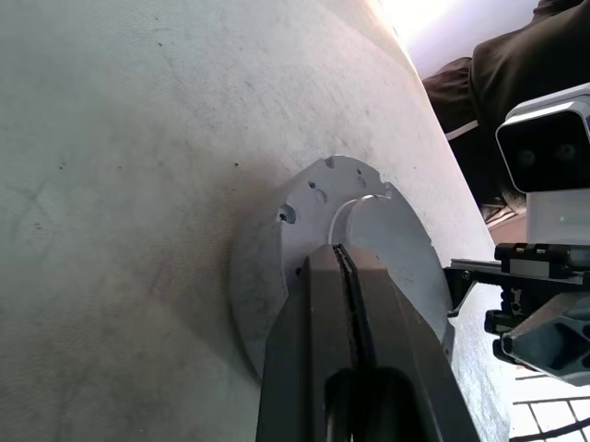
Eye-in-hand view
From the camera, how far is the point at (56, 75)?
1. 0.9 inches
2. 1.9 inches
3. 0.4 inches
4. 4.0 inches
4.
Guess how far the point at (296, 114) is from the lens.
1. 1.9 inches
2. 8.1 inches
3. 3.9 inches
2.
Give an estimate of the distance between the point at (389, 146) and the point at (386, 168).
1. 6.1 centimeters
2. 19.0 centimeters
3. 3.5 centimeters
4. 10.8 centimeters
3.
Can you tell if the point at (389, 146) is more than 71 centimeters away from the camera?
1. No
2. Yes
1.
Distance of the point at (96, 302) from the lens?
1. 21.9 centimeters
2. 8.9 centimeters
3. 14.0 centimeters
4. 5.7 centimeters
2.
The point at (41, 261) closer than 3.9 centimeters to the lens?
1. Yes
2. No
2.
